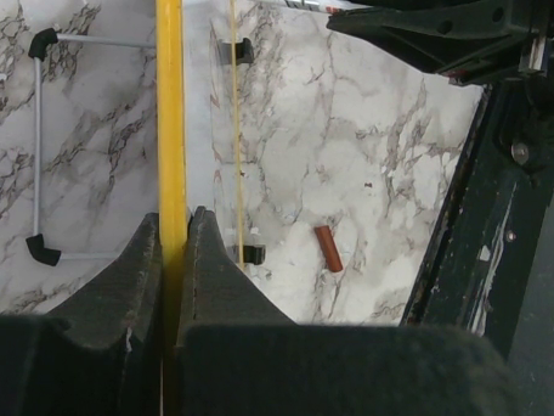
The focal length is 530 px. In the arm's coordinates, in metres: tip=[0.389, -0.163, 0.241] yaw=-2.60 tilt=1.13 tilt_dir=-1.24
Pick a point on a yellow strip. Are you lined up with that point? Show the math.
Yellow strip: pixel (176, 226)
Spot straight below the gripper: (49, 251)
Error right in the picture ≈ -0.011 m, after correcting for the viewing angle (in raw pixels, the point is right of the landing spot)
Error up in the picture ≈ -0.004 m
Picture right, in the arm's axes = (cos(yaw), sin(yaw)) = (cos(-2.60), sin(-2.60)) = (-0.857, -0.516)
Picture up, in the arm's axes = (-sin(yaw), cos(yaw)) = (0.516, -0.857)
Move = error right * picture right + error up * picture up = -0.011 * (-0.857, -0.516) + (-0.004) * (0.516, -0.857) = (0.007, 0.009) m
Goal = tip + move = (0.389, -0.163) + (0.007, 0.009) = (0.396, -0.154) m
Distance to move = sqrt(0.007^2 + 0.009^2) = 0.011 m
Lined up (within 0.02 m)? 0.011 < 0.02, so yes
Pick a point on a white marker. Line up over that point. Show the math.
White marker: pixel (331, 5)
Spot straight below the gripper: (49, 251)
Error right in the picture ≈ 0.153 m
Error up in the picture ≈ 0.158 m
Picture right, in the arm's axes = (cos(yaw), sin(yaw)) = (cos(-2.60), sin(-2.60)) = (-0.857, -0.516)
Picture up, in the arm's axes = (-sin(yaw), cos(yaw)) = (0.516, -0.857)
Move = error right * picture right + error up * picture up = 0.153 * (-0.857, -0.516) + 0.158 * (0.516, -0.857) = (-0.050, -0.214) m
Goal = tip + move = (0.389, -0.163) + (-0.050, -0.214) = (0.339, -0.377) m
Distance to move = sqrt((-0.050)^2 + (-0.214)^2) = 0.220 m
Lined up to begin with (within 0.02 m)? 0.220 >= 0.02, so no
